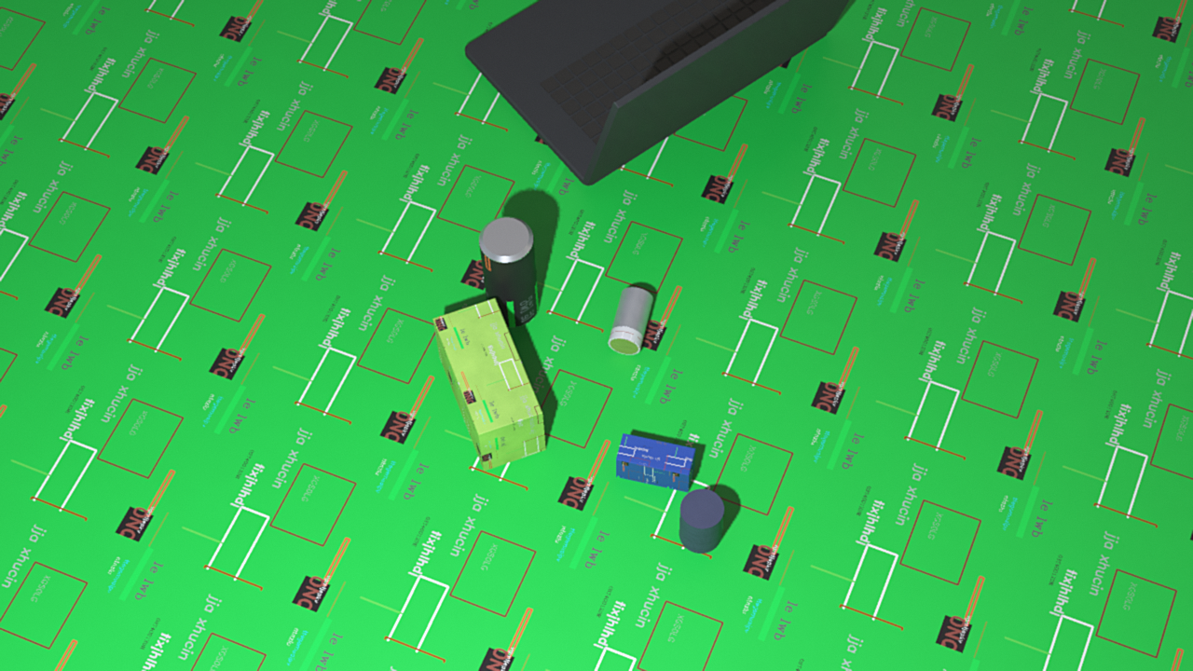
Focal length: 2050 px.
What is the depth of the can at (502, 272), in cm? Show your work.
Physical size ~ 5.2 cm
Endpoints: (482, 274), (535, 269)
Size in the image = sqrt((535 - 482)**2 + (274 - 269)**2) = 53 px
Depth = focal length * physical size / size in the image = 2050 * 5.2 / 53 = 201.1 cm
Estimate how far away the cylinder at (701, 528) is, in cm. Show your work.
Physical size ~ 6.4 cm
Endpoints: (701, 489), (701, 553)
Size in the image = 553 - 489 = 64 px
Depth = focal length * physical size / size in the image = 2050 * 6.4 / 64 = 205.0 cm
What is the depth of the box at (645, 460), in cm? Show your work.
Physical size ~ 7.5 cm
Endpoints: (617, 454), (692, 470)
Size in the image = sqrt((692 - 617)**2 + (470 - 454)**2) = 77 px
Depth = focal length * physical size / size in the image = 2050 * 7.5 / 77 = 199.7 cm
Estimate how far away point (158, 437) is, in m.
2.041
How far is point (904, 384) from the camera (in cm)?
205.5
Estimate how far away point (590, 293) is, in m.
2.116
